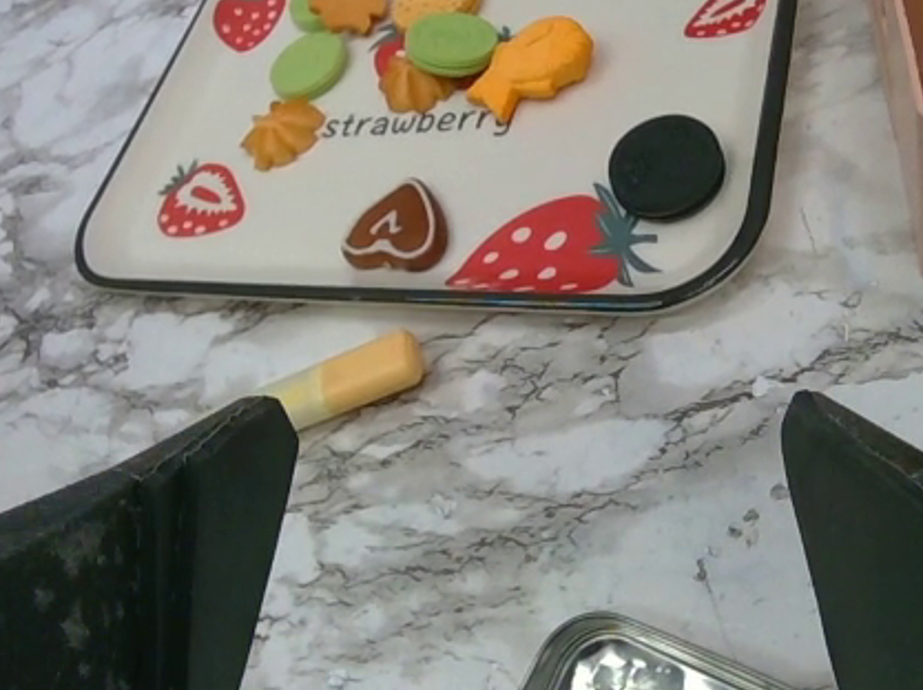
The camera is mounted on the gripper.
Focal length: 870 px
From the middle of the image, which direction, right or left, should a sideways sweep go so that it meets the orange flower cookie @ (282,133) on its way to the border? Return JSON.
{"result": "left"}
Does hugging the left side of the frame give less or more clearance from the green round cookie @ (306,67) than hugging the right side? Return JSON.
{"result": "less"}
